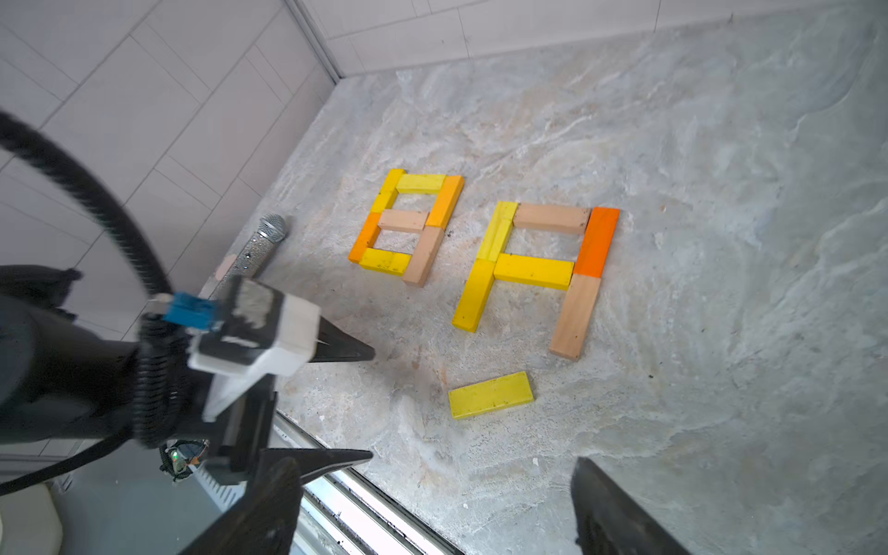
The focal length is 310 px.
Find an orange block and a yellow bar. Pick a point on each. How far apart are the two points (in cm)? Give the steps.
Orange block: pixel (368, 236), depth ≈ 51.4 cm
Yellow bar: pixel (504, 391), depth ≈ 33.6 cm
Offset in the image plane ≈ 26.2 cm
Depth offset = 51.4 - 33.6 = 17.8 cm
Distance = √(offset in the image plane² + depth offset²) = √(26.2² + 17.8²) = 31.7 cm
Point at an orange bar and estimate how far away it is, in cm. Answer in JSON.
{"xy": [602, 222], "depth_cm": 36.6}
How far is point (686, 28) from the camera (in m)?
0.450
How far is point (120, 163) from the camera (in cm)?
56.8
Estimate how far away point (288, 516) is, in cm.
8.6
